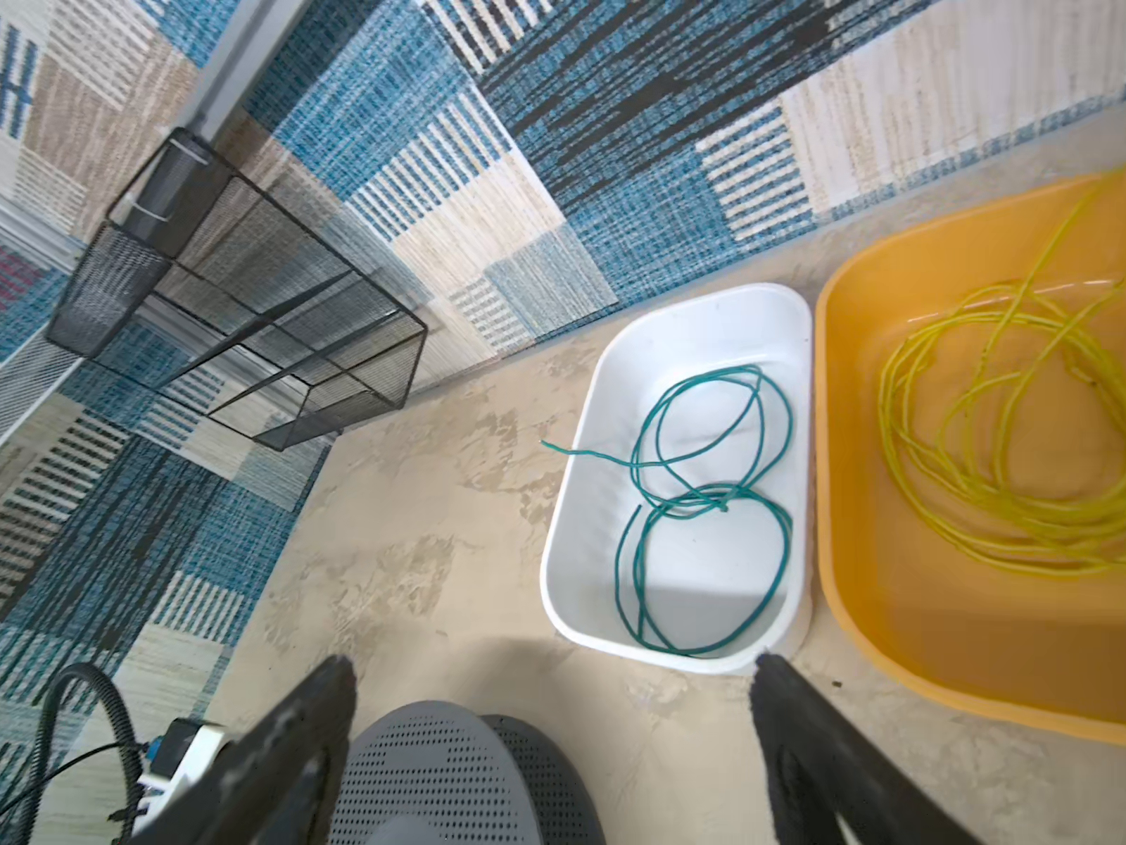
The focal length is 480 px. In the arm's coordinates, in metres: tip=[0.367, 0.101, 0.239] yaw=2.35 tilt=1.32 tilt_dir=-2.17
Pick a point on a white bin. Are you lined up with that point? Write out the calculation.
White bin: at (699, 333)
Where the gripper would land if lowered straight down: (829, 822)
Error right in the image ≈ 0.027 m (measured in the arm's xy plane; from this camera angle, the point appears left of the landing spot)
Error up in the image ≈ 0.286 m
Image right, in the arm's axes = (cos(yaw), sin(yaw)) = (cos(2.35), sin(2.35)) = (-0.703, 0.711)
Image up, in the arm's axes = (-sin(yaw), cos(yaw)) = (-0.711, -0.703)
Move = error right × image right + error up × image up = 0.027 × (-0.703, 0.711) + 0.286 × (-0.711, -0.703) = (-0.222, -0.182) m
New position = tip + move = (0.367, 0.101) + (-0.222, -0.182) = (0.145, -0.081) m
Length of the move = √((-0.222)² + (-0.182)²) = 0.287 m
Lined up (within 0.02 m)? 0.287 ≥ 0.02, so no
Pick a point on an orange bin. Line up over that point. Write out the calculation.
Orange bin: at (982, 659)
Where the gripper would land if lowered straight down: (829, 822)
Error right in the image ≈ 0.088 m
Error up in the image ≈ 0.048 m
Image right, in the arm's axes = (cos(yaw), sin(yaw)) = (cos(2.35), sin(2.35)) = (-0.703, 0.711)
Image up, in the arm's axes = (-sin(yaw), cos(yaw)) = (-0.711, -0.703)
Move = error right × image right + error up × image up = 0.088 × (-0.703, 0.711) + 0.048 × (-0.711, -0.703) = (-0.096, 0.029) m
New position = tip + move = (0.367, 0.101) + (-0.096, 0.029) = (0.271, 0.130) m
Length of the move = √((-0.096)² + 0.029²) = 0.100 m
Lined up before the move (within 0.02 m)? 0.100 ≥ 0.02, so no
